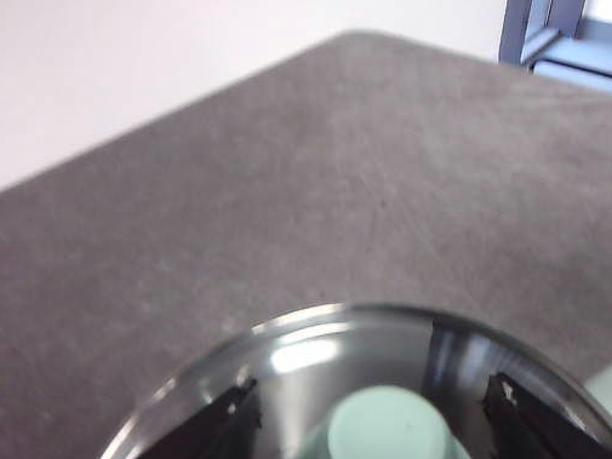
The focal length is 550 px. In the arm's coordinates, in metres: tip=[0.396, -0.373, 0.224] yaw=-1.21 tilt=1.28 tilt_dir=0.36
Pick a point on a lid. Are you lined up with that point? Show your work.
Lid: pixel (312, 356)
Going straight down, the gripper lands at: (378, 409)
Error right in the image ≈ -0.024 m
Error up in the image ≈ 0.060 m
Image right, in the arm's axes = (cos(yaw), sin(yaw)) = (cos(-1.21), sin(-1.21)) = (0.353, -0.936)
Image up, in the arm's axes = (-sin(yaw), cos(yaw)) = (0.936, 0.353)
Move = error right × image right + error up × image up = -0.024 × (0.353, -0.936) + 0.060 × (0.936, 0.353) = (0.048, 0.044) m
New position = tip + move = (0.396, -0.373) + (0.048, 0.044) = (0.444, -0.329) m
Length of the move = √(0.048² + 0.044²) = 0.065 m
Lined up (within 0.02 m)? 0.065 ≥ 0.02, so no
